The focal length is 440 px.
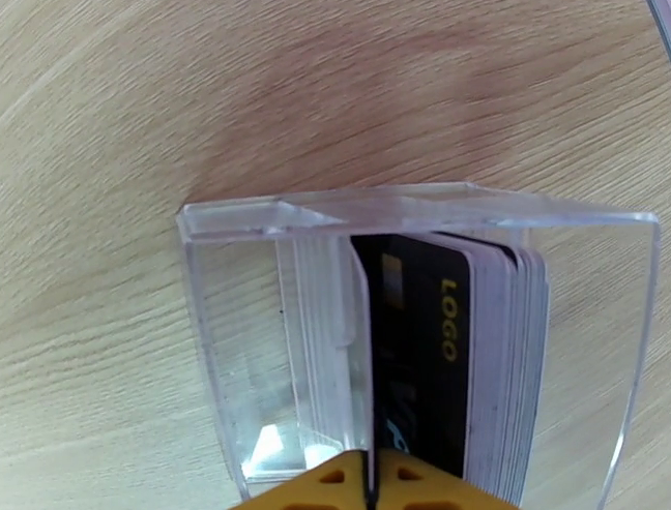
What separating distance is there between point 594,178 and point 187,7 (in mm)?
152

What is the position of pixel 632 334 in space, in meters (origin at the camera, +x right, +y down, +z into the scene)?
(0.122, 0.034, 0.147)

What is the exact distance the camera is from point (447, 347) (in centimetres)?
8.4

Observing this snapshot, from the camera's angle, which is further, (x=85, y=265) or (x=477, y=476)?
(x=85, y=265)

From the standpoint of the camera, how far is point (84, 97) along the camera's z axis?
0.404 feet

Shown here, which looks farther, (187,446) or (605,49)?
(187,446)

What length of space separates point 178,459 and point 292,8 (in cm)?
17.0

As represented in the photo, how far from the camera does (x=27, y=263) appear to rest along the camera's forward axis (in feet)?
0.440

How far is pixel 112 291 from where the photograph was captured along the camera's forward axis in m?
0.137

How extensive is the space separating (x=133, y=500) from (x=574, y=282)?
209 millimetres

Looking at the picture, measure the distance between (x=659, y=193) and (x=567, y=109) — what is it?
5.6 cm

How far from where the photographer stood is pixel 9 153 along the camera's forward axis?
0.411 ft

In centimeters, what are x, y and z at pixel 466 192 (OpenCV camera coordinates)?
(4.1, -2.0, 13.3)

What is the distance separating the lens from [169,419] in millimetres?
148

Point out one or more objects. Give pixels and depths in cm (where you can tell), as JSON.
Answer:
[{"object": "credit cards", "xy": [456, 340], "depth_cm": 8.1}, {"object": "clear plastic case", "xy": [580, 340]}]

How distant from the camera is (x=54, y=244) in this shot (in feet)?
0.437

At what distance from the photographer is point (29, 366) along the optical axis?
14.3 centimetres

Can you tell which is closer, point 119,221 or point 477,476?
point 477,476
